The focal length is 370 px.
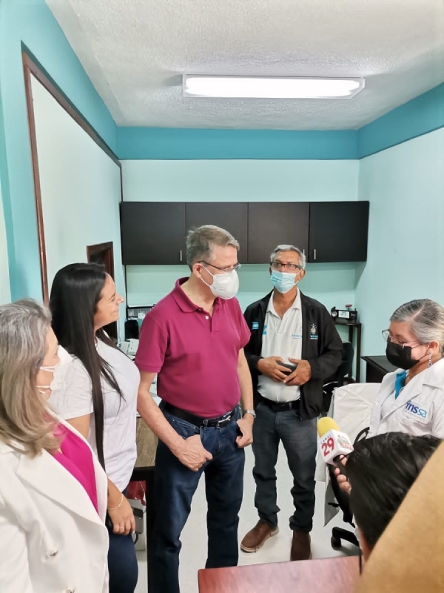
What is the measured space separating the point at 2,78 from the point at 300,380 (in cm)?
167

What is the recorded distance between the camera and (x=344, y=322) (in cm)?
405

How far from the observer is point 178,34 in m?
1.87

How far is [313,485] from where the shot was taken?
1.95m

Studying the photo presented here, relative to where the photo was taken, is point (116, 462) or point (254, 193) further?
point (254, 193)

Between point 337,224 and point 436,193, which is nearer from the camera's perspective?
point 436,193

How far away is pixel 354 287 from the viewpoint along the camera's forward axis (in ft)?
13.9

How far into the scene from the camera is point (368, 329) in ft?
12.7

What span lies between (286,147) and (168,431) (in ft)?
11.1

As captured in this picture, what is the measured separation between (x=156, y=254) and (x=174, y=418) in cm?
241

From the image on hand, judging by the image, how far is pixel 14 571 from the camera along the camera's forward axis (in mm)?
776

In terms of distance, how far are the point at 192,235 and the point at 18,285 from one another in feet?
2.35

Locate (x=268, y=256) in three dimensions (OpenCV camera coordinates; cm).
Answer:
(48, -42, 382)

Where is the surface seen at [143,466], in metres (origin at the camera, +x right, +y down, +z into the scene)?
(-0.36, 0.77, 1.67)

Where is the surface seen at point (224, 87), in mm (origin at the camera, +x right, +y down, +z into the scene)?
(18, -1415, 2486)

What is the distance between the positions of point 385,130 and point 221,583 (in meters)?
3.69

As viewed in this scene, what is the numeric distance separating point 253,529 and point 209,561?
0.49 metres

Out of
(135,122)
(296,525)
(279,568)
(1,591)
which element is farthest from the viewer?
(135,122)

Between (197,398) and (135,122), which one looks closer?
(197,398)

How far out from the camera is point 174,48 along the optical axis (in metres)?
2.03

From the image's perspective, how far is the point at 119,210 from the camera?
363cm

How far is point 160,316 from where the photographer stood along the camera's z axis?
58.4 inches

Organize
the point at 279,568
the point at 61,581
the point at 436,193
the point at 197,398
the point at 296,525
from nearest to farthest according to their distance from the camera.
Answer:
the point at 61,581
the point at 279,568
the point at 197,398
the point at 296,525
the point at 436,193
